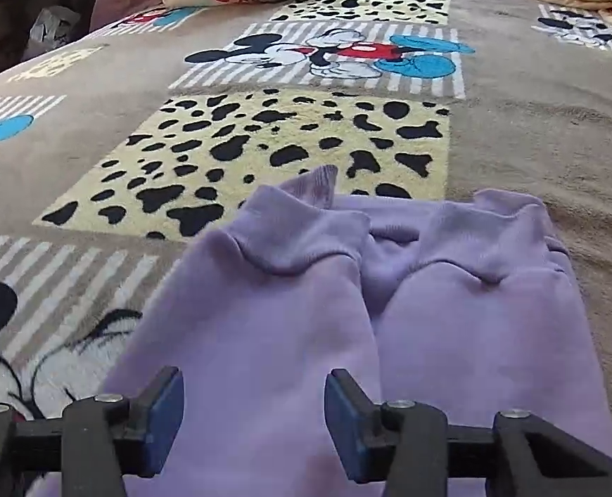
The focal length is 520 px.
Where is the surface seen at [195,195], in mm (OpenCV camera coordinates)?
(-80, -39, 379)

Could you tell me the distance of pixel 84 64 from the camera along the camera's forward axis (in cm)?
74.4

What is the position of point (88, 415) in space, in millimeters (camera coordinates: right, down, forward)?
(-38, 30, 83)

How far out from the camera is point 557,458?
75 mm

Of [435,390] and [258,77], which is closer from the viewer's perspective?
[435,390]

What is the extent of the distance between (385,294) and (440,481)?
19.0 cm

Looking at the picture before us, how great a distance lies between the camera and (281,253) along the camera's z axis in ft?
0.86

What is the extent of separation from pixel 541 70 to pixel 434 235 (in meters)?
0.40

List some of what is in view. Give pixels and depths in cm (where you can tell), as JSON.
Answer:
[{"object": "cartoon-print blanket", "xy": [506, 118], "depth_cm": 45.2}, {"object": "soft lilac fleece garment", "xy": [359, 314]}]

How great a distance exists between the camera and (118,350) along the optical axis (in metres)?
0.26

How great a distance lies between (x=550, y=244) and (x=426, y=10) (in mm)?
655

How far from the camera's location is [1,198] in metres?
0.42

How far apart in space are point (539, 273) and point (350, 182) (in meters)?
0.17

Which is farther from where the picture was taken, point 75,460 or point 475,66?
point 475,66

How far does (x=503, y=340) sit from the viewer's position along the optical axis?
21.7 cm

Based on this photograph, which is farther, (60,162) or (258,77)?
(258,77)

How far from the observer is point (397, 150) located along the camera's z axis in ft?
1.34

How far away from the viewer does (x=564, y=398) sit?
0.19 meters
